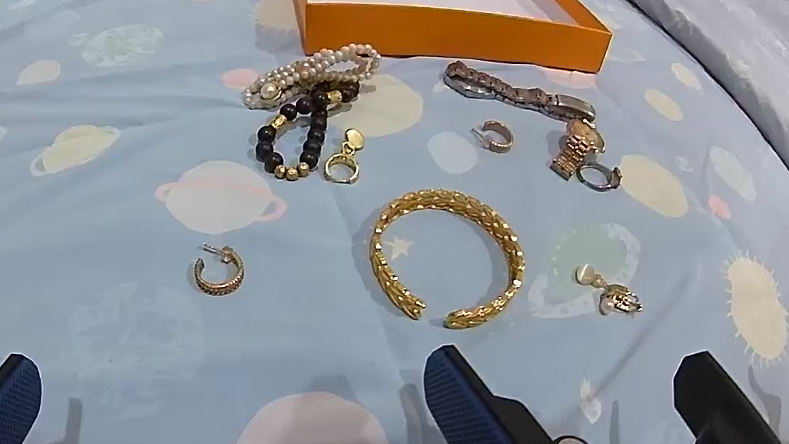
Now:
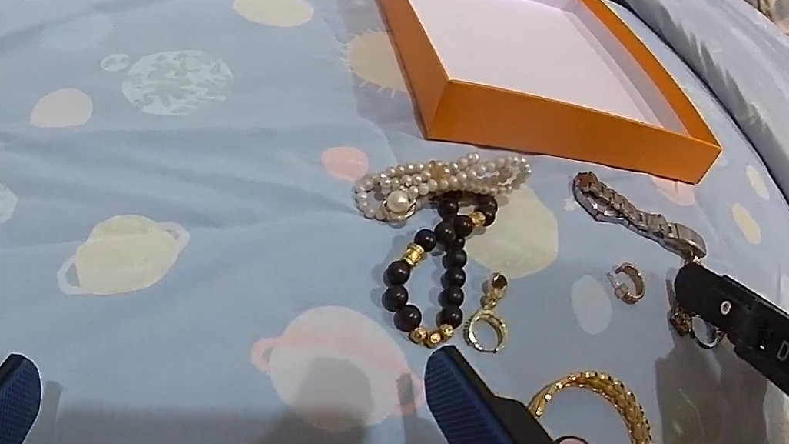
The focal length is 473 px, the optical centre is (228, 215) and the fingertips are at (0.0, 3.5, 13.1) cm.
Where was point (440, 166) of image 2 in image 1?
[301, 63]
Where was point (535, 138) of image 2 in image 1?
[405, 42]
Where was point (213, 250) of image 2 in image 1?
[136, 138]
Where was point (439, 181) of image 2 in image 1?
[300, 73]
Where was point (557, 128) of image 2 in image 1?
[426, 32]
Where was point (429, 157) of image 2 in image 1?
[297, 60]
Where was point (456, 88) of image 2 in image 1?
[318, 9]
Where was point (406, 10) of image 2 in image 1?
out of view
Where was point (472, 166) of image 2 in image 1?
[325, 58]
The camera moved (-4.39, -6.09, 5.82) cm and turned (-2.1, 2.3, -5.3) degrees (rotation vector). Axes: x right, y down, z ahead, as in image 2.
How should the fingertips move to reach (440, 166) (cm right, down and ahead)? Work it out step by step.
Match in image 1: (301, 63)
Lens distortion: too large to triangulate
Depth ≈ 16.3 cm
Right of the camera ≈ 7.9 cm
Down from the camera ≈ -1.8 cm
From the fingertips = (right, down, depth) − fingertips = (7.9, -1.8, 16.3) − (0.0, 3.5, 13.1) = (7.9, -5.3, 3.2) cm
Would closing now pinch that exact spot? no
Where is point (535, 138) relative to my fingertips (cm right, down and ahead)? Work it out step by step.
Match in image 1: (405, 42)
Lens distortion: too large to triangulate
Depth ≈ 18.2 cm
Right of the camera ≈ 14.1 cm
Down from the camera ≈ -3.5 cm
From the fingertips = (right, down, depth) − fingertips = (14.1, -3.5, 18.2) − (0.0, 3.5, 13.1) = (14.1, -7.0, 5.1) cm
Would closing now pinch that exact spot? no
